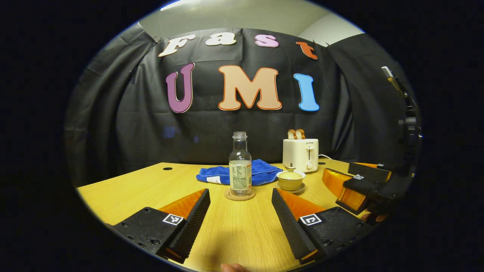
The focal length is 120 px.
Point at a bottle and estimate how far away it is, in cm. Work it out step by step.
Position in the image: (239, 158)
Edge pixels: (229, 164), (251, 163)
Apparent size = sqrt((251 - 229)^2 + (164 - 163)^2) = 22 px
True size: about 5.9 cm
Depth = focal length * true size / apparent size = 120 * 5.9 / 22 = 32.2 cm
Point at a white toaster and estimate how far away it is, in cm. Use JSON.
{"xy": [300, 149], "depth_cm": 43.4}
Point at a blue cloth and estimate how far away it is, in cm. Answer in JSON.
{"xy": [214, 175], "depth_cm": 42.7}
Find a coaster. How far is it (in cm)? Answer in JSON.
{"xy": [239, 198], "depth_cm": 28.9}
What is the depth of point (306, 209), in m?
0.086
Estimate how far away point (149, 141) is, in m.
0.617
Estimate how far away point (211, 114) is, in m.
0.622
